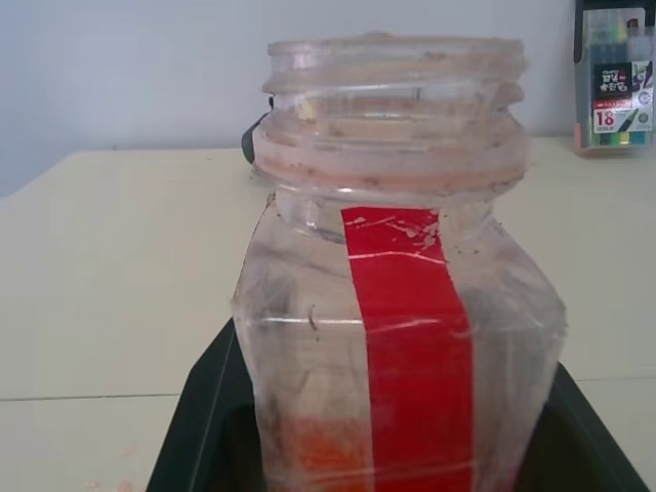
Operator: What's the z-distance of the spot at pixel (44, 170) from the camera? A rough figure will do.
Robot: around 56 cm
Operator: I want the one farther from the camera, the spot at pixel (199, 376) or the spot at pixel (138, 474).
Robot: the spot at pixel (138, 474)
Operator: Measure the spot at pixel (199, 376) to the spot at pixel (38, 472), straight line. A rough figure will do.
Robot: around 16 cm
